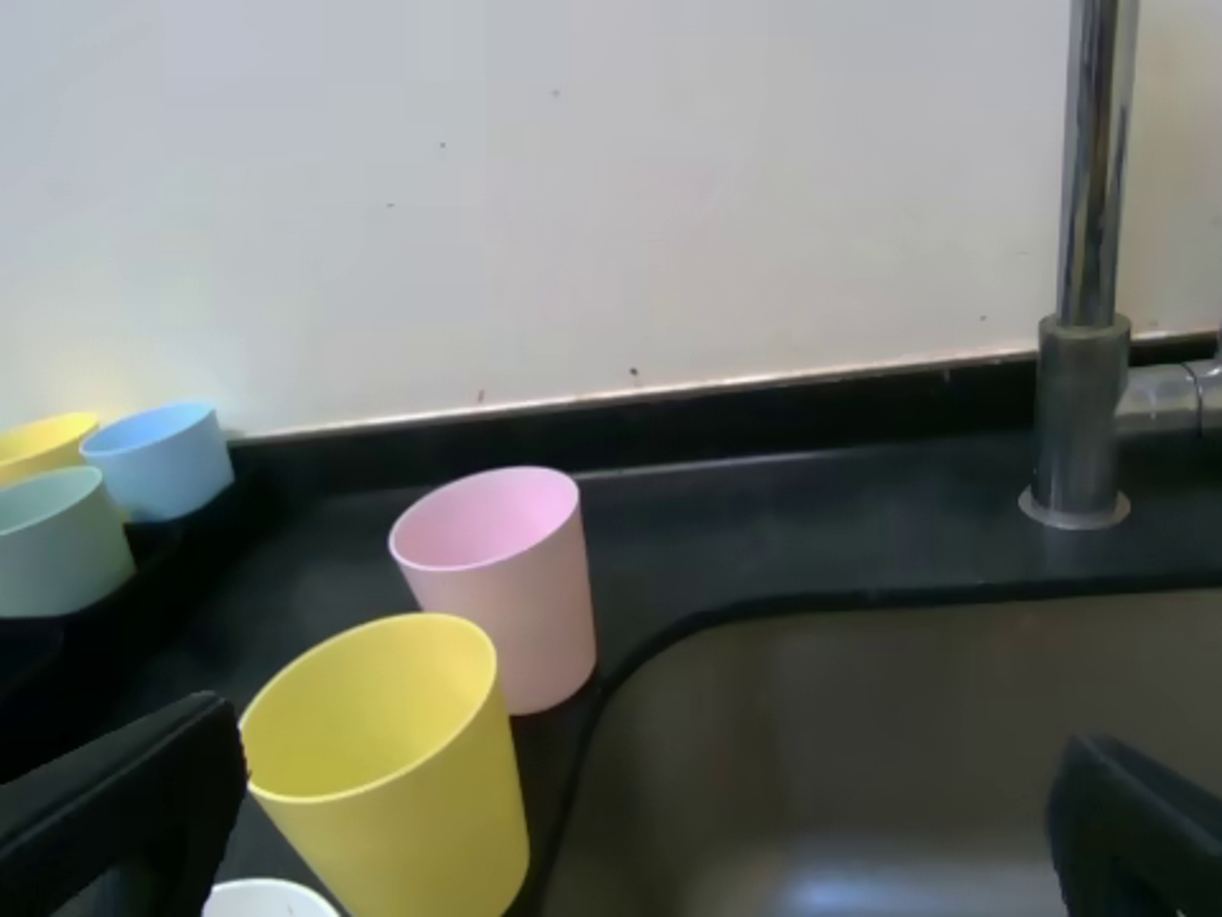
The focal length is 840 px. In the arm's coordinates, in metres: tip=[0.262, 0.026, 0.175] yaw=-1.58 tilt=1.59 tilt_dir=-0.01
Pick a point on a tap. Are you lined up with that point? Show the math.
Tap: pixel (1085, 281)
Spot straight below the gripper: below the picture
Offset right in the picture ≈ 0.174 m
Offset up in the picture ≈ 0.281 m
Picture right, in the arm's axes = (cos(yaw), sin(yaw)) = (cos(-1.58), sin(-1.58)) = (-0.009, -1.000)
Picture up, in the arm's axes = (-sin(yaw), cos(yaw)) = (1.000, -0.009)
Move = offset right × picture right + offset up × picture up = 0.174 × (-0.009, -1.000) + 0.281 × (1.000, -0.009) = (0.279, -0.177) m
New position = tip + move = (0.262, 0.026) + (0.279, -0.177) = (0.541, -0.151) m
Distance to move = √(0.279² + (-0.177)²) = 0.330 m
Lined up (within 0.02 m)? 0.330 ≥ 0.02, so no
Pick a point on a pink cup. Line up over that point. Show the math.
Pink cup: pixel (495, 584)
Spot straight below the gripper: below the picture
Offset right in the picture ≈ -0.079 m
Offset up in the picture ≈ 0.175 m
Picture right, in the arm's axes = (cos(yaw), sin(yaw)) = (cos(-1.58), sin(-1.58)) = (-0.009, -1.000)
Picture up, in the arm's axes = (-sin(yaw), cos(yaw)) = (1.000, -0.009)
Move = offset right × picture right + offset up × picture up = -0.079 × (-0.009, -1.000) + 0.175 × (1.000, -0.009) = (0.176, 0.077) m
New position = tip + move = (0.262, 0.026) + (0.176, 0.077) = (0.438, 0.103) m
Distance to move = √(0.176² + 0.077²) = 0.192 m
Lined up to begin with (within 0.02 m)? 0.192 ≥ 0.02, so no
